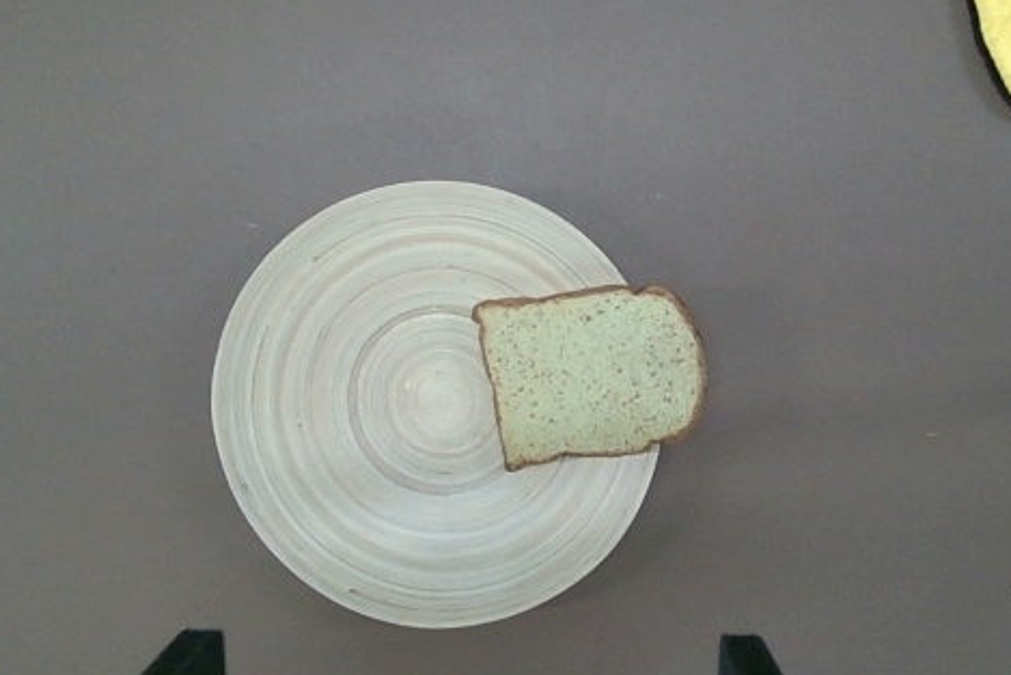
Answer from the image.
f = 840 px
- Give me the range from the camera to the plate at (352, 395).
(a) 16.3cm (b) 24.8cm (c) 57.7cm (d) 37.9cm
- c
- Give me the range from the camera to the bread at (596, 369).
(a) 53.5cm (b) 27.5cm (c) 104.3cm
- a
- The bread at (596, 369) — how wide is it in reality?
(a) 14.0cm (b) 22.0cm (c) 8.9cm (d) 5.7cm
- a
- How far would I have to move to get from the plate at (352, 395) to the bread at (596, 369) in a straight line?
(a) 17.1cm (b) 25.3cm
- a
